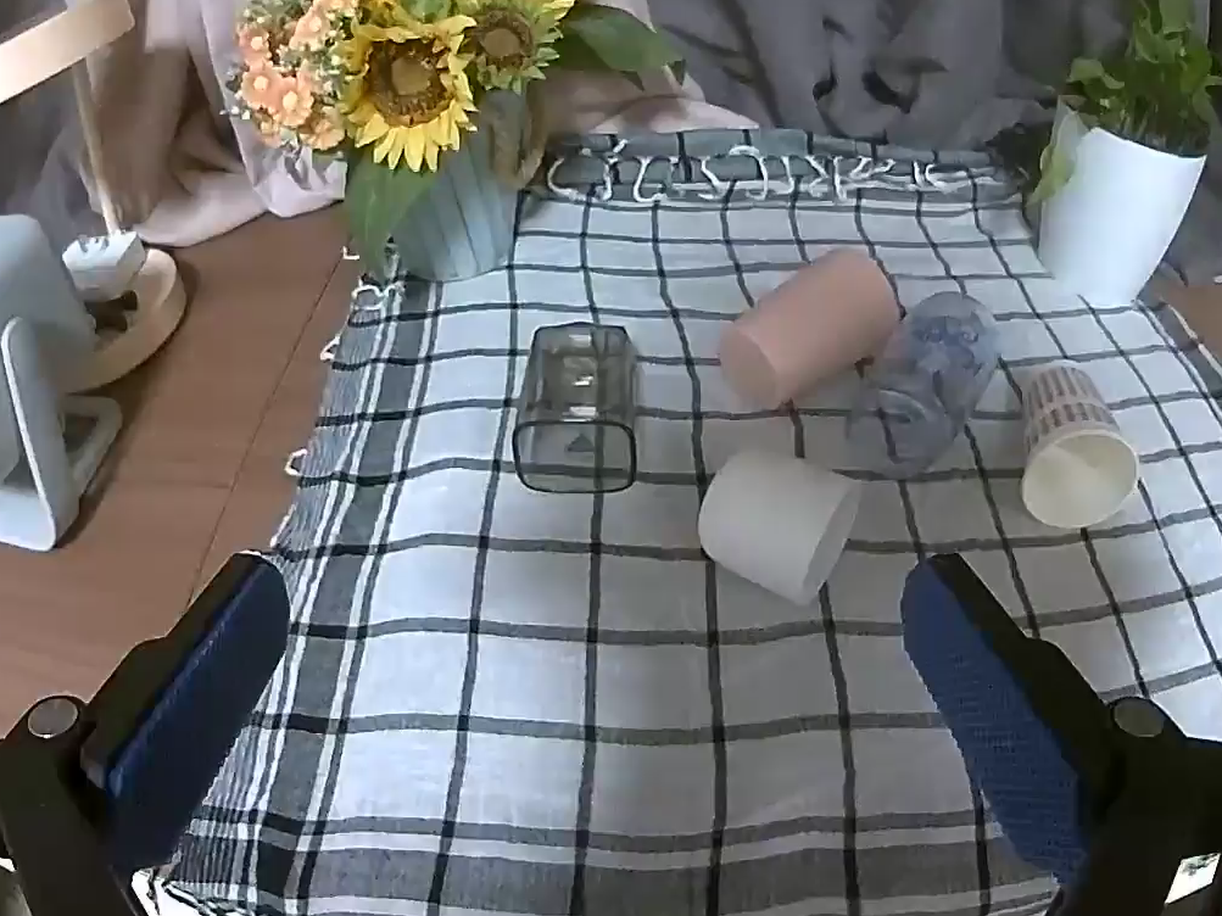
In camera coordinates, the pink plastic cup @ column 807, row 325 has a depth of 0.447 m.
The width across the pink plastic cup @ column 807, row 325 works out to 0.068 m.
